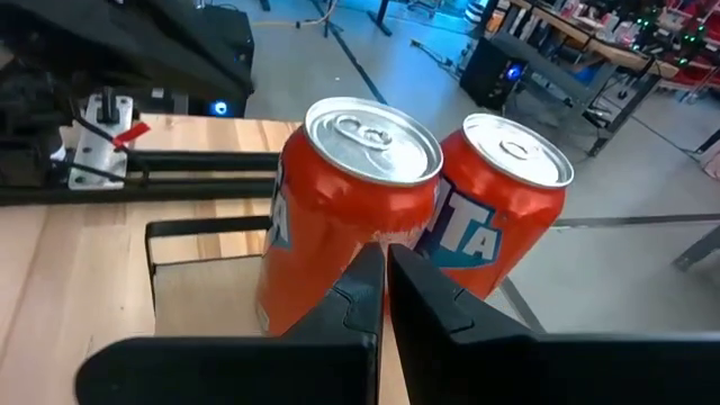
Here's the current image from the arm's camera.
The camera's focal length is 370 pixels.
<question>Where along the depth axis is the spot at (x=630, y=52), counting from the camera? (in m)</question>
<answer>2.41 m</answer>
<question>the spot at (x=441, y=86) vs the spot at (x=255, y=113), which is further away</question>
<answer>The spot at (x=441, y=86)</answer>
<question>Depth estimate for the spot at (x=412, y=48), please. (in m)</question>
<answer>3.93 m</answer>
